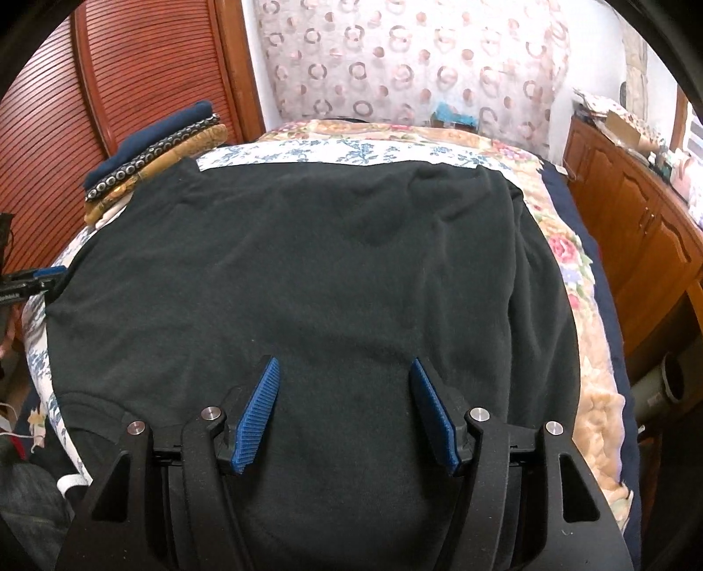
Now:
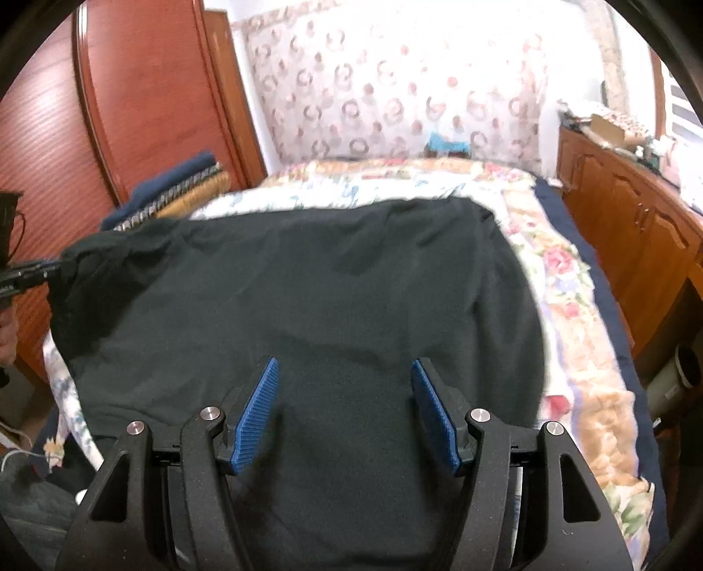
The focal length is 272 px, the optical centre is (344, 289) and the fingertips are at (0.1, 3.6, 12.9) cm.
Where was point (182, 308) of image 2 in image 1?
[166, 274]
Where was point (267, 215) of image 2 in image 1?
[266, 166]
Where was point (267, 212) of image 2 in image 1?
[266, 163]
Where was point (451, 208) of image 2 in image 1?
[481, 181]
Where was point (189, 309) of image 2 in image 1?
[174, 276]
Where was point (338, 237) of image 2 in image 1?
[351, 201]
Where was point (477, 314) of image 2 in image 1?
[510, 303]
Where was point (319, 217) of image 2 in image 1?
[328, 175]
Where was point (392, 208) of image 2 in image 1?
[415, 172]
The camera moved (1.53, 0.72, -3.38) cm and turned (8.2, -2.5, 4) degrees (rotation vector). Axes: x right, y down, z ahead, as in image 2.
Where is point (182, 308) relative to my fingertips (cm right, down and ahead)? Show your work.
Same point in image 1: (166, 274)
Lens distortion: too large to triangulate
Estimated depth ≈ 20.6 cm
Right of the camera ≈ -14.1 cm
Down from the camera ≈ 1.6 cm
Offset = (right, down, depth) - fingertips = (-14.1, 1.6, 20.6) - (0.1, 3.6, 12.9) = (-14.2, -2.0, 7.7) cm
Between the fingers? no
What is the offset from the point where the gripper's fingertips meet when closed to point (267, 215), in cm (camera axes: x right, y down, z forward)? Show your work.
Same point in image 1: (266, 166)
Lens distortion: too large to triangulate
Estimated depth ≈ 27.9 cm
Right of the camera ≈ -8.4 cm
Down from the camera ≈ -8.1 cm
Offset = (right, down, depth) - fingertips = (-8.4, -8.1, 27.9) - (0.1, 3.6, 12.9) = (-8.5, -11.7, 15.0) cm
Between the fingers? no
